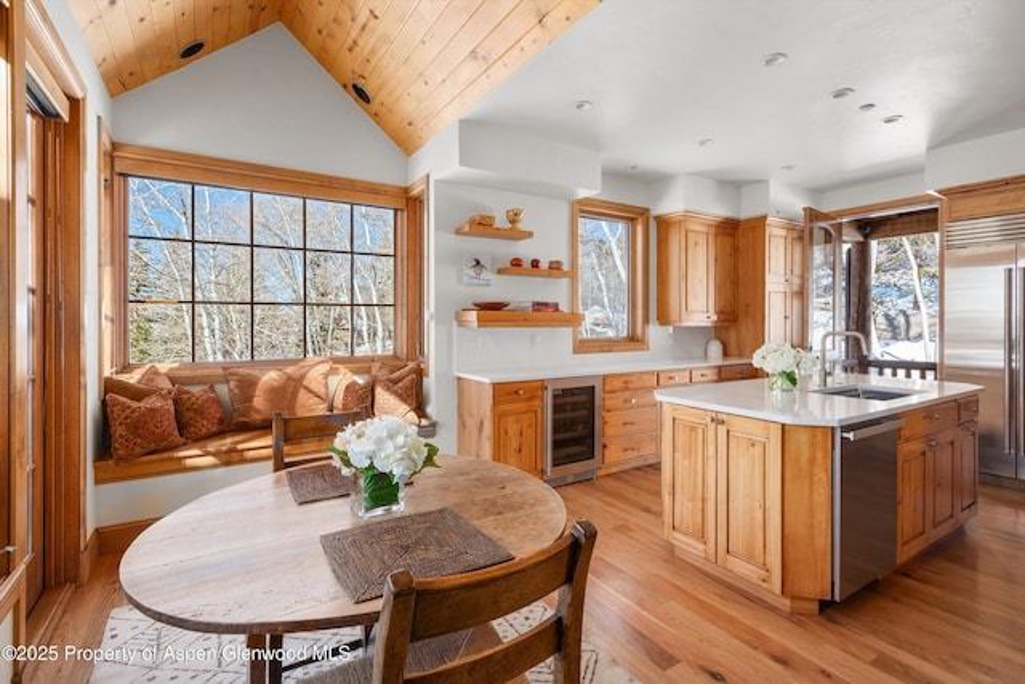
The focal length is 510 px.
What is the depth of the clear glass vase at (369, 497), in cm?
141.9
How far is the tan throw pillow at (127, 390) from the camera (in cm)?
302.3
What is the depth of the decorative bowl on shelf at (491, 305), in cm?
402.7
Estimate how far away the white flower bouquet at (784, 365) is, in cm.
274.6
